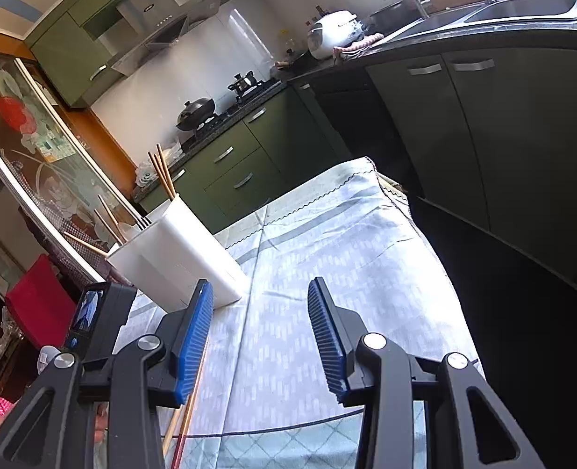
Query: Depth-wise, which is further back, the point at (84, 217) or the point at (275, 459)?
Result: the point at (84, 217)
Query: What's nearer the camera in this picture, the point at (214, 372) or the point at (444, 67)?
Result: the point at (214, 372)
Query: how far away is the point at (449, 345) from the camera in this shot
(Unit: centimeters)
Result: 18.7 cm
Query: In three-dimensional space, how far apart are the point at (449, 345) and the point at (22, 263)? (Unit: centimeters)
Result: 343.2 cm
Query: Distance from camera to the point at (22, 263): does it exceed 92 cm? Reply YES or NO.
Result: YES
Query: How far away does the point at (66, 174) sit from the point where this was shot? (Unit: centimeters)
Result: 111.3 cm
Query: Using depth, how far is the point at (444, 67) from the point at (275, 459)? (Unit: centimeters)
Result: 84.3 cm
